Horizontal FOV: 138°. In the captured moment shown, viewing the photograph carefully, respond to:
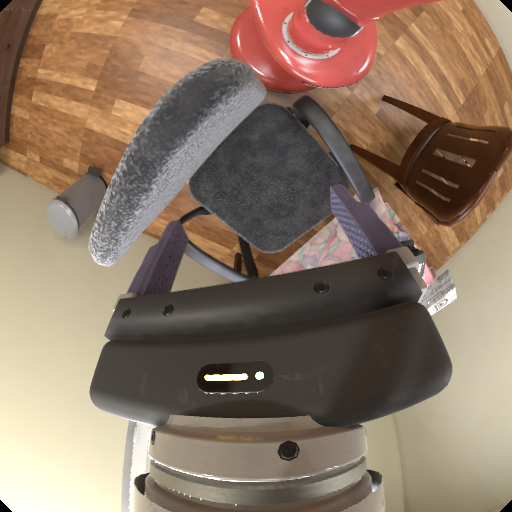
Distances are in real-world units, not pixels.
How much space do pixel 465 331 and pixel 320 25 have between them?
223.5 centimetres

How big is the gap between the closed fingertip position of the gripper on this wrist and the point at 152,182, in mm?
110

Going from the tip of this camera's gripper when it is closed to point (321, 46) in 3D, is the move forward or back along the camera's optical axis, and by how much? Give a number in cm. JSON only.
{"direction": "forward", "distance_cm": 15.1}

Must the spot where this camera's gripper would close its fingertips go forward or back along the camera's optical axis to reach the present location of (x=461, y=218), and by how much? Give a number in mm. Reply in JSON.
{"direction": "forward", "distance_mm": 157}

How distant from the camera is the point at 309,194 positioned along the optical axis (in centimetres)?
65.7

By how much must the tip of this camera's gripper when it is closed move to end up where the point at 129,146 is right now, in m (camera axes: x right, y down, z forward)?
(-0.113, -0.068, 0.001)

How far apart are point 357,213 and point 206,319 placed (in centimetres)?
9.1

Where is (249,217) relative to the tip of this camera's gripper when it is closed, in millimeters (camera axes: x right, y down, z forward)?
(-21, -100, 566)

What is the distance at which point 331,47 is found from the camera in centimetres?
29.3

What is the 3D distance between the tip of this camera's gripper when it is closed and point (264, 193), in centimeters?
53.4

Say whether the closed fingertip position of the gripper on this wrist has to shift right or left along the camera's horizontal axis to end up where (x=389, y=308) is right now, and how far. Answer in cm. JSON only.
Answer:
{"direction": "right", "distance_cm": 3.8}

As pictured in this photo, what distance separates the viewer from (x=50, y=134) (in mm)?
740

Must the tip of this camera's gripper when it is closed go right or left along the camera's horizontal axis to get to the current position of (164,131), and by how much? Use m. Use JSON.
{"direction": "left", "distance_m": 0.073}

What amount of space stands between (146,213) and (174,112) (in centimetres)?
16.8

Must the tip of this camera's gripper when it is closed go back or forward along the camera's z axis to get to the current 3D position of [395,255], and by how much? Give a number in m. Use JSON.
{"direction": "back", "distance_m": 0.089}

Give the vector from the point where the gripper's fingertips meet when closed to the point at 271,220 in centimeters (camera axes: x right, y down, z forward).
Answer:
(5.5, -9.1, 57.5)

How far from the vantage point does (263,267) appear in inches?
60.71

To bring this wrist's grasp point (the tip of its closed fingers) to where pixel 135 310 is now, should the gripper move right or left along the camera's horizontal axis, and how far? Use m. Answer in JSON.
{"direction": "left", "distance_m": 0.044}

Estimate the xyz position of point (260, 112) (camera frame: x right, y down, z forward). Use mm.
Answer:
(12, -388, 485)

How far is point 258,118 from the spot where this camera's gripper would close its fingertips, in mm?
488
